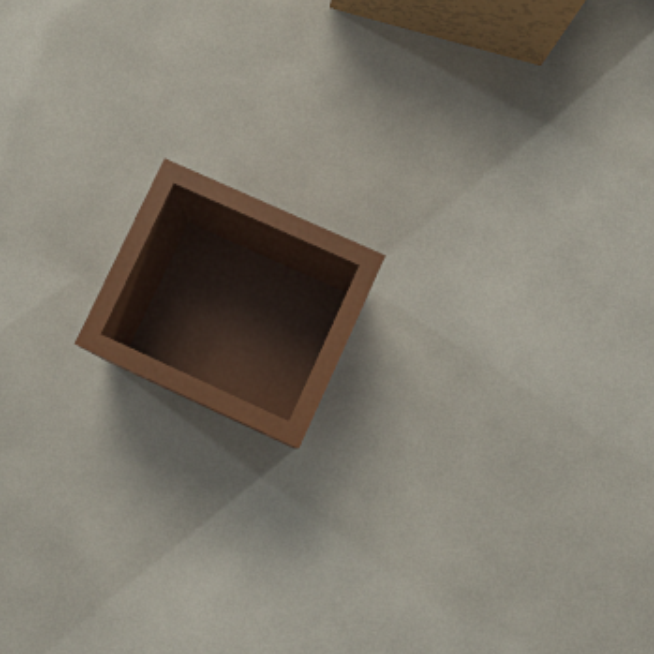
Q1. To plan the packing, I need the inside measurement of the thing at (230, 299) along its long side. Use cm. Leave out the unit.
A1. 6

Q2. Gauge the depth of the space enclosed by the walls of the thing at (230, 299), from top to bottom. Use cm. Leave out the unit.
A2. 5

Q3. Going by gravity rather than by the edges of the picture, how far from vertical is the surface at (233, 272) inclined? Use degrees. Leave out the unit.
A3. 90

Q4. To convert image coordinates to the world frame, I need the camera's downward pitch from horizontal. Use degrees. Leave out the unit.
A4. 82

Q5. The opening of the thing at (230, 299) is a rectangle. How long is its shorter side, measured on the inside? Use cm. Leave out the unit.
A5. 5

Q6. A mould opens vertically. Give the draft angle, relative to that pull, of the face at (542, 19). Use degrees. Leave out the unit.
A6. 0

